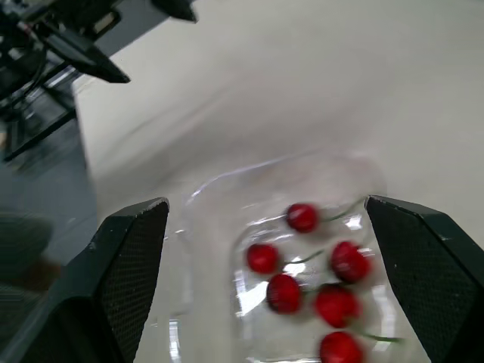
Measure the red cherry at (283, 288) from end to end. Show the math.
True size ≈ 2.7 cm
Endpoints: (283, 274), (283, 313)
Apparent size = 313 − 274 = 39 px
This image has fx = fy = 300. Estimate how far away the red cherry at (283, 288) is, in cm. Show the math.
Depth = focal length × true size ÷ apparent size = 300 × 2.7 ÷ 39 = 20.8 cm
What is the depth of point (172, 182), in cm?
36.3
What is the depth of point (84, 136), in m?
0.507
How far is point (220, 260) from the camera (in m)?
0.281
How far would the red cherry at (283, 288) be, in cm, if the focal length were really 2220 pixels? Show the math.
Depth = focal length × true size ÷ apparent size = 2220 × 2.7 ÷ 39 = 153.7 cm
